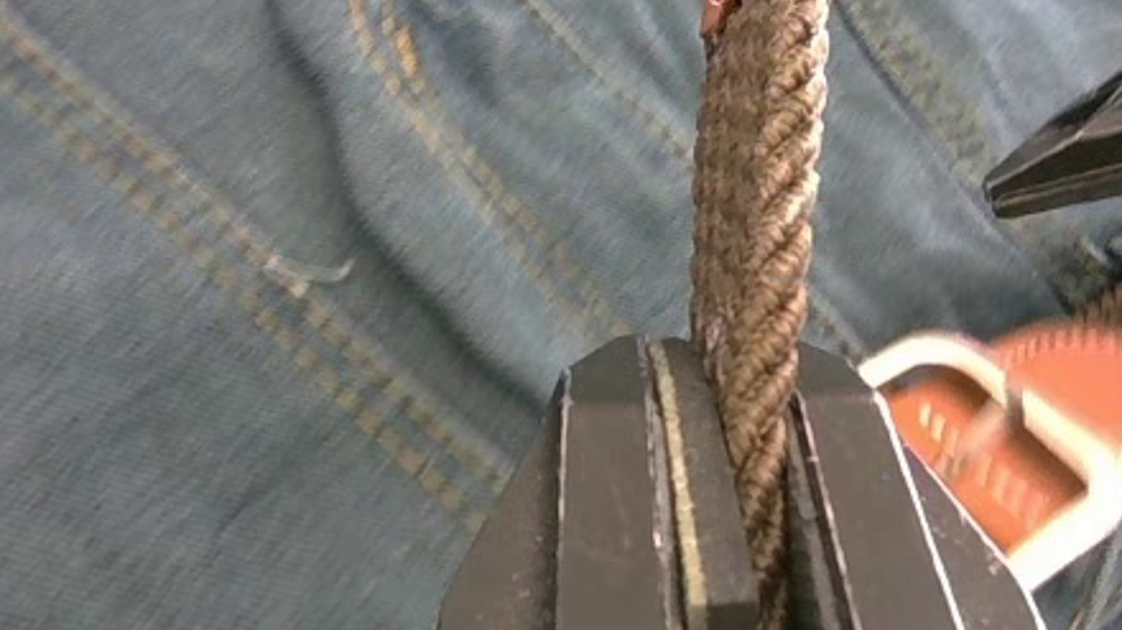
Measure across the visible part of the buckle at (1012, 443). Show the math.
Physical size ≈ 4.4 cm
Edges: (921, 334), (1094, 541)
Size in the image = sqrt((1094 - 921)^2 + (541 - 334)^2) = 270 px
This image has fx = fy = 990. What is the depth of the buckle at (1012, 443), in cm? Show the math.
Depth = focal length * physical size / size in the image = 990 * 4.4 / 270 = 16.1 cm
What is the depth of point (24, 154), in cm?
15.9
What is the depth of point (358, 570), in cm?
14.5
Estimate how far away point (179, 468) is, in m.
0.144
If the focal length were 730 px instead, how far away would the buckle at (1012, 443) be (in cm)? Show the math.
Depth = focal length * physical size / size in the image = 730 * 4.4 / 270 = 11.9 cm
